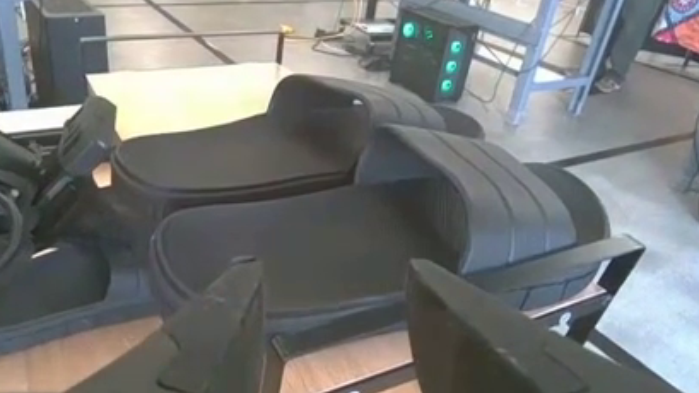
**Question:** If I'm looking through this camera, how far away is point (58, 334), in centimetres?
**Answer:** 39.7 centimetres, roughly.

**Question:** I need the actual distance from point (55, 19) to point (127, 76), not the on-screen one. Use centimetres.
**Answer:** Roughly 203.5 centimetres.

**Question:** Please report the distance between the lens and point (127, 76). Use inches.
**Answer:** Somewhere near 19.8 inches.

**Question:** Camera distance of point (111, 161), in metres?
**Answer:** That's 0.300 metres.

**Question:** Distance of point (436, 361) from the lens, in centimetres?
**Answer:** The camera is 9.0 centimetres from point (436, 361).

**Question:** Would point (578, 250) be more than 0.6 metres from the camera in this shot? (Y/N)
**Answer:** N

